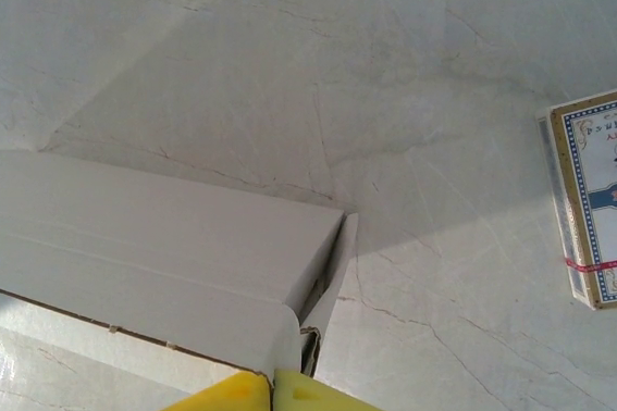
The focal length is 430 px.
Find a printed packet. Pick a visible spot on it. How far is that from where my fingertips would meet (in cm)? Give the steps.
Where the fingertips would meet: pixel (270, 394), depth ≈ 9.3 cm
Printed packet: pixel (587, 198), depth ≈ 17.5 cm
Ahead = object depth - fingertip depth = 17.5 - 9.3 = 8.2 cm
Right of the fingertips ≈ 13.2 cm
Down from the fingertips ≈ -4.9 cm
Distance = √(ahead² + right² + down²) = √(8.2² + 13.2² + (-4.9)²) = 16.3 cm
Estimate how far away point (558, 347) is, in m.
0.20
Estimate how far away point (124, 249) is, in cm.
12.5
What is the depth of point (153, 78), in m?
0.24
